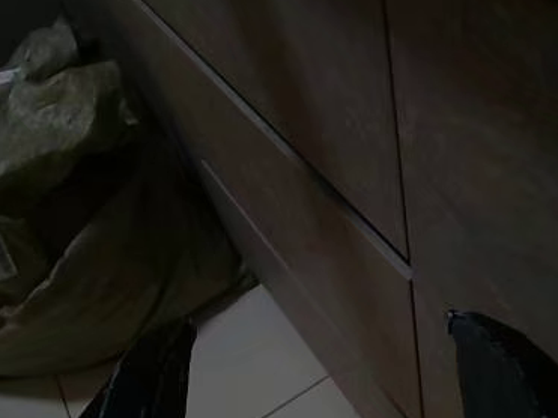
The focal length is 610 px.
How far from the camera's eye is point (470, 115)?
0.634 ft

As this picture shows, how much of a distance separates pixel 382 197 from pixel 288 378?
2.215ft

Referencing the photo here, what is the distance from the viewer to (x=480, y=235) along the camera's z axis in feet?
0.75

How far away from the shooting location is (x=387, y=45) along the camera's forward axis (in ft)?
0.72

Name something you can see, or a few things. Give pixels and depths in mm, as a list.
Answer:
- sack (5, 226): 756 mm

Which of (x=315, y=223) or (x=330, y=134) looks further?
(x=315, y=223)

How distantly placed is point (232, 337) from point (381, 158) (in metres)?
0.76

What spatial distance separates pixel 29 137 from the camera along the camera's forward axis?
75.3 cm

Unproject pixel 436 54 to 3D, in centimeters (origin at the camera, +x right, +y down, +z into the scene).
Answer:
(4.9, -4.8, 19.3)

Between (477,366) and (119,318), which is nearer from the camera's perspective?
(477,366)

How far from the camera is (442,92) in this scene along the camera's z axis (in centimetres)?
20.1

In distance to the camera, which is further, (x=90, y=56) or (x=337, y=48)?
(x=90, y=56)

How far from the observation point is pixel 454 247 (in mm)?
255

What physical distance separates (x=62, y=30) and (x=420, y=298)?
0.74 meters

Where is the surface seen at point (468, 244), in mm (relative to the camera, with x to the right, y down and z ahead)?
(75, 14, 242)

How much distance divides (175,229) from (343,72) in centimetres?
72.1

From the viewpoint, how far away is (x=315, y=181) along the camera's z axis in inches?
15.56

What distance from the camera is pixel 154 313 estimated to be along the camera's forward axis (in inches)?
37.71
